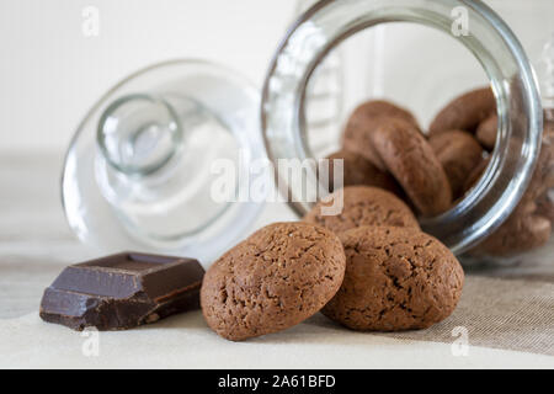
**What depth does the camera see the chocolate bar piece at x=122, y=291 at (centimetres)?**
About 38.5 cm.

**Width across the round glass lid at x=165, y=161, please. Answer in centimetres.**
About 9.4 cm.

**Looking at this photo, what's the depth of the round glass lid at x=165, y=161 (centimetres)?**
About 48.2 cm.

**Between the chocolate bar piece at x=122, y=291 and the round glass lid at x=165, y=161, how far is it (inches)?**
About 4.2 in.

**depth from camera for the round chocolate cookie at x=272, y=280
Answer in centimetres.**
About 36.5 cm.

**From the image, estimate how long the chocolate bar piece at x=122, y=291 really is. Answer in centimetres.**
About 5.4 cm.

